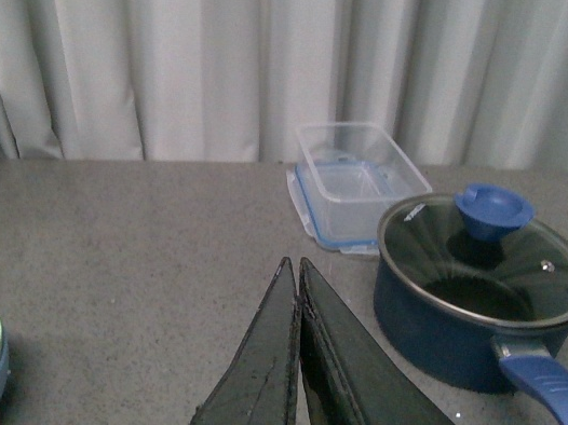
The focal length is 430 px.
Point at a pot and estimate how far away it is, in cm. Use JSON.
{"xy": [462, 330], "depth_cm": 32.4}
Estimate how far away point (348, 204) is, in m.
0.48
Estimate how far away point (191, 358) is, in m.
0.38
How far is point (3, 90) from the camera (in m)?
0.63
